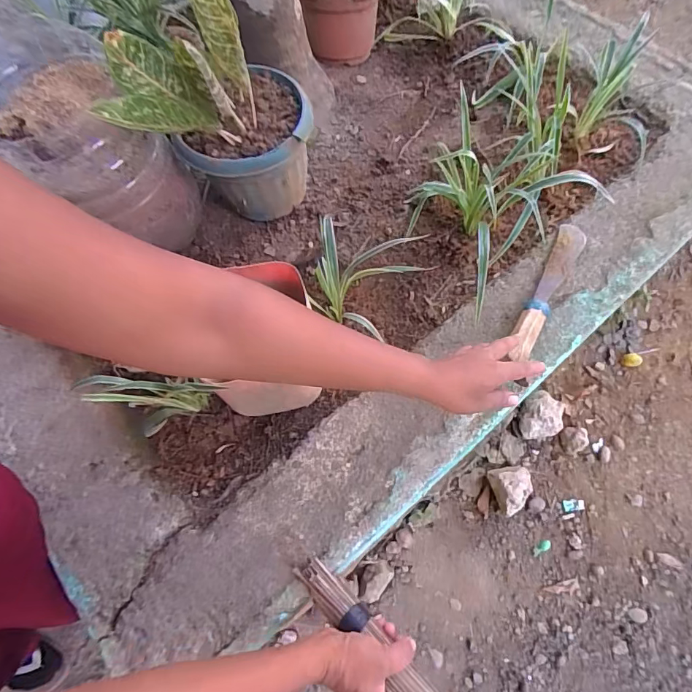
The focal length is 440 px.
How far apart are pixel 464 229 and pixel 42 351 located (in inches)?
25.50

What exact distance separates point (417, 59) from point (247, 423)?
2.556 feet

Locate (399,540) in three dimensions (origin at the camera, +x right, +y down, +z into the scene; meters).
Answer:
(0.131, 0.465, 1.018)

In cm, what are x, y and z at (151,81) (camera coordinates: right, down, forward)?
(-21.5, -29.6, 53.3)

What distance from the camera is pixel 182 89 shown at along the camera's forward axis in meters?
0.550

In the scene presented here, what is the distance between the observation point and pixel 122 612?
0.504m

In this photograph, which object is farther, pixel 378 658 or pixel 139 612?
pixel 139 612

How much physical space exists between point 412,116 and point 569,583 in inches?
41.59

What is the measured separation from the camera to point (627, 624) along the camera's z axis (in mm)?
893

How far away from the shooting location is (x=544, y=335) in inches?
22.90

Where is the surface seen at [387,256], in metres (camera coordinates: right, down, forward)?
(0.070, -0.141, 0.706)

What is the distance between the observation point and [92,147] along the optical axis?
56.0 cm

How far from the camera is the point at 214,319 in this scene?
0.309 meters

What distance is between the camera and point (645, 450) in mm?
1049

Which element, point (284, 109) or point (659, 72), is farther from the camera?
point (659, 72)

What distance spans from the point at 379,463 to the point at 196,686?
0.280 metres

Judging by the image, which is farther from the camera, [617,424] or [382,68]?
[617,424]

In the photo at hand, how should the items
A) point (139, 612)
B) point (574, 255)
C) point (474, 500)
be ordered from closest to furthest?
1. point (139, 612)
2. point (574, 255)
3. point (474, 500)

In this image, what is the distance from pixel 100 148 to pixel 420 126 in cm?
52.4

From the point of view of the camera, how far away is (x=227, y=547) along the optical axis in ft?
1.689

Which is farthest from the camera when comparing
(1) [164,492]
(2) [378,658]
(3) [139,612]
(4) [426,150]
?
(4) [426,150]

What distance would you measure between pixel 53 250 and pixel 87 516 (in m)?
0.449

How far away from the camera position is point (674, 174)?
683mm
